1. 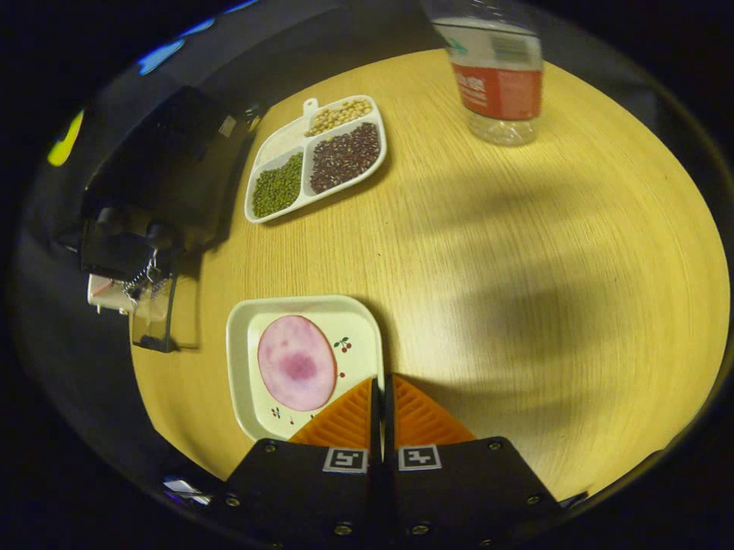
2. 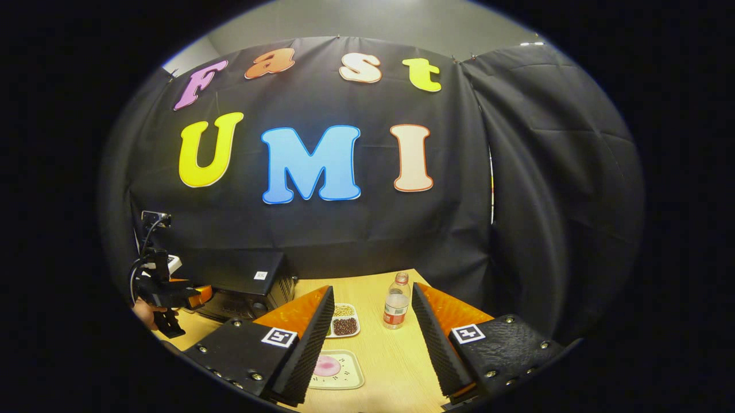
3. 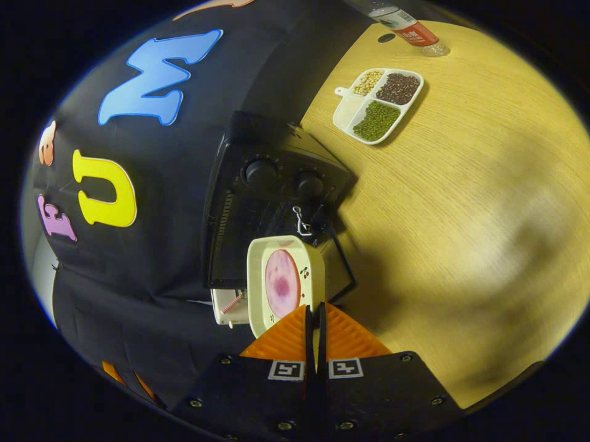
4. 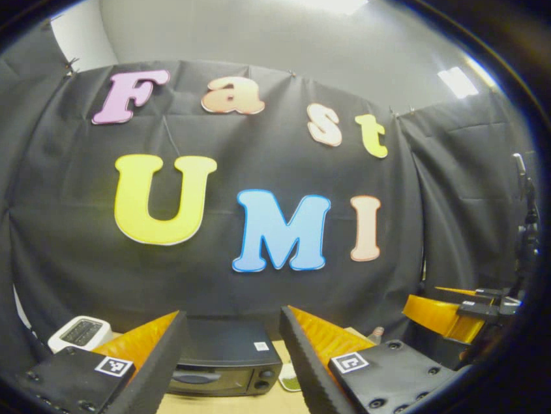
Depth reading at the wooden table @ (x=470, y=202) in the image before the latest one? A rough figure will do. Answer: 129 millimetres
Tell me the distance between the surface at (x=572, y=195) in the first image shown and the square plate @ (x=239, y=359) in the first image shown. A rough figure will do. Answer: 297 millimetres
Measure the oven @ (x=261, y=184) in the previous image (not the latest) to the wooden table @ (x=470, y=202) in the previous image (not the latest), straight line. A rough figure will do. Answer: 225 millimetres
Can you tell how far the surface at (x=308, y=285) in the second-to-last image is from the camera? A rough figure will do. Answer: 144 millimetres
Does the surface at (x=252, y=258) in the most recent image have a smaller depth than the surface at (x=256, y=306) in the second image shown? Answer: no
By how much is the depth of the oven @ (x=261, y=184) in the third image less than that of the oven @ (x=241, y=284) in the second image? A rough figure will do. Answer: 90 millimetres
